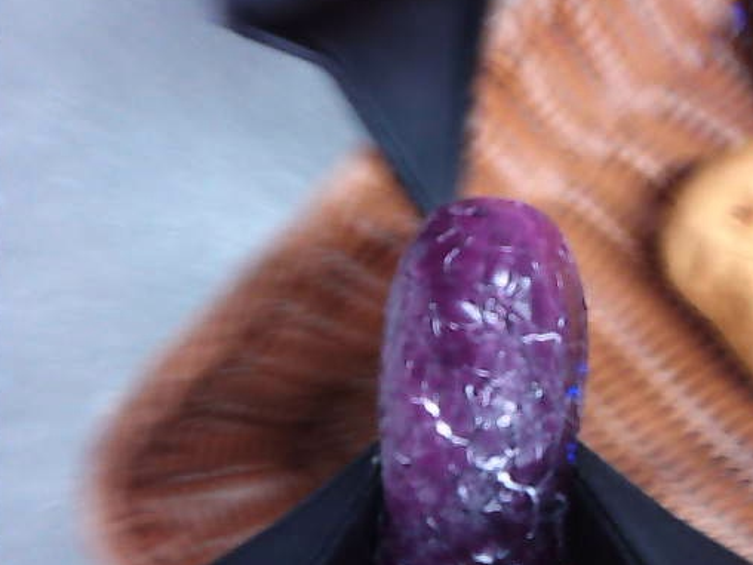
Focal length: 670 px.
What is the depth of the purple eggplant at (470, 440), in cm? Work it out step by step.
Actual span ~ 3.0 cm
Opposite edges: (381, 434), (572, 447)
Span in pixels = sqrt((572 - 381)**2 + (447 - 434)**2) = 191 px
Depth = focal length * actual span / span in pixels = 670 * 3.0 / 191 = 10.5 cm
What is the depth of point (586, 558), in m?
0.106
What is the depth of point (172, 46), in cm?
27.8
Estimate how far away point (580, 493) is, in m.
0.108
